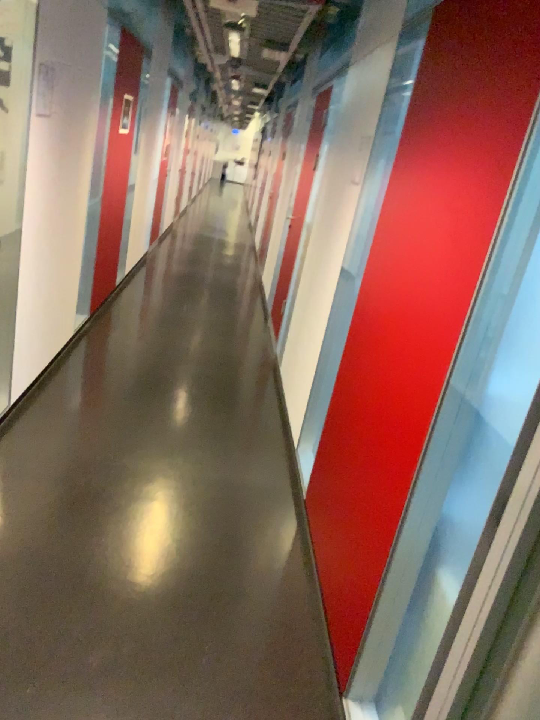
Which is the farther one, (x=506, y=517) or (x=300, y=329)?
(x=300, y=329)

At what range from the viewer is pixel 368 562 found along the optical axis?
5.81 ft

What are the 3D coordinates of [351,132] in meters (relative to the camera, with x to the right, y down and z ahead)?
(0.41, -1.10, 2.97)

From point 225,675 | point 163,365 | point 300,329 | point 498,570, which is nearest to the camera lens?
point 498,570

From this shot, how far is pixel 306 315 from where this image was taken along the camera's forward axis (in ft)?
11.1

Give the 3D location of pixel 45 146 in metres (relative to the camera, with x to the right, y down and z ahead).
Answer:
(-1.11, -1.02, 2.94)

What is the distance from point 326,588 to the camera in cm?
209

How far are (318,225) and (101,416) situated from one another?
1659 mm

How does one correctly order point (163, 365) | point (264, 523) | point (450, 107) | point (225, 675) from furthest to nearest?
point (163, 365) > point (264, 523) > point (225, 675) > point (450, 107)

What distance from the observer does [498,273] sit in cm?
134

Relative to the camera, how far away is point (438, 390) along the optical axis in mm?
1455

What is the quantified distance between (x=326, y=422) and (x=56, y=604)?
122cm

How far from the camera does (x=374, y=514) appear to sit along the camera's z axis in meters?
1.76

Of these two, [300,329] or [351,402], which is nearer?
[351,402]

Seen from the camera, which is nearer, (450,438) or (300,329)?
(450,438)

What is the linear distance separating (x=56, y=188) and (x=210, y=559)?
7.10 ft

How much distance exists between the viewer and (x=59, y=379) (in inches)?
143

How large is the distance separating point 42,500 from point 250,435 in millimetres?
1314

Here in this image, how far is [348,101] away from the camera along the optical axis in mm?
3172

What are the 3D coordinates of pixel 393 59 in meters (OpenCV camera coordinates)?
(0.53, -1.25, 2.54)

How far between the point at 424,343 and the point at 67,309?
305cm

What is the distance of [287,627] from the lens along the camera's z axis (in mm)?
2094

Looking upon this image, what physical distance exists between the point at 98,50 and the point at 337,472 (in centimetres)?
310
